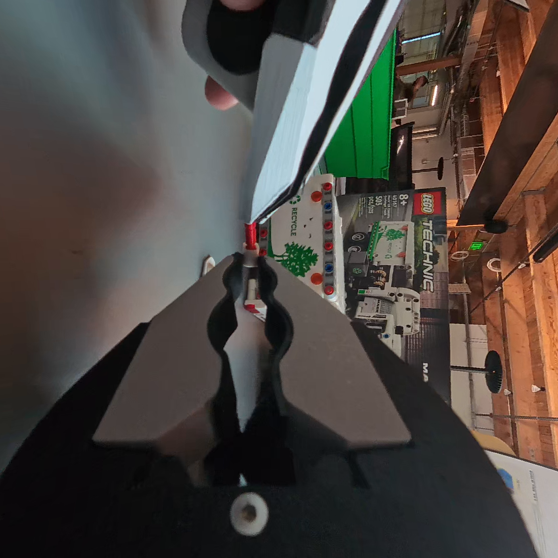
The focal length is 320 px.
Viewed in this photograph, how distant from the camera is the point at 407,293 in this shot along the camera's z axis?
521mm

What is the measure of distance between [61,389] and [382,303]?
0.492 meters

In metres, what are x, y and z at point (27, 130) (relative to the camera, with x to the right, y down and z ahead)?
(-0.069, -0.041, 0.085)

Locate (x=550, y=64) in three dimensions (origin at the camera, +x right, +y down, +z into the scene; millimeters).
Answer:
(3042, -2405, 3991)

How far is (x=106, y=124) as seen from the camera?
111mm

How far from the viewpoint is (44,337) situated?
8.8cm

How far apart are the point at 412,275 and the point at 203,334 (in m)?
0.496

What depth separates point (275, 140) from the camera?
0.355 ft

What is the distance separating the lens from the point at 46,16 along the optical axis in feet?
0.299

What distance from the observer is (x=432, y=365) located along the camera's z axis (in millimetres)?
484

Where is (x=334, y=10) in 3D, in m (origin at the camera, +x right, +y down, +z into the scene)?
(0.014, -0.069, 0.087)

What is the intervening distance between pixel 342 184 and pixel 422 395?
2.613 ft

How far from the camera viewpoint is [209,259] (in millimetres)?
179

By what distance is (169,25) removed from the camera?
0.148 metres

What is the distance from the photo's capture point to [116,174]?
4.55 inches

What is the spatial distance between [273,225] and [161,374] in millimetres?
183

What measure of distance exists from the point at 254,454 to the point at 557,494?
2.217 feet

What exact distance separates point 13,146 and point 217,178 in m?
0.118
